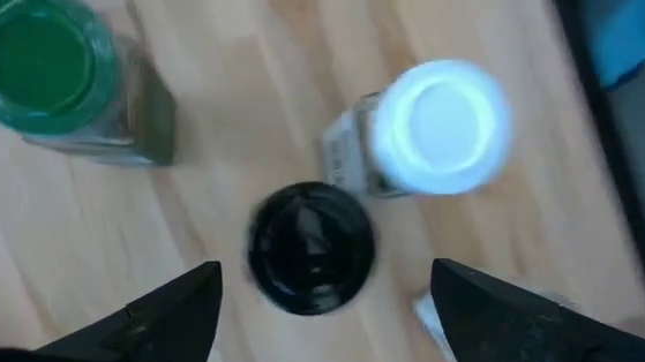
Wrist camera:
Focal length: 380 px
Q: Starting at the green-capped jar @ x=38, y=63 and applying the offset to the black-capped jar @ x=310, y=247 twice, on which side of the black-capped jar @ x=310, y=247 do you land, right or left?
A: Right
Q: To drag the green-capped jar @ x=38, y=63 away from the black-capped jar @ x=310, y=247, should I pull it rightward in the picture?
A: No
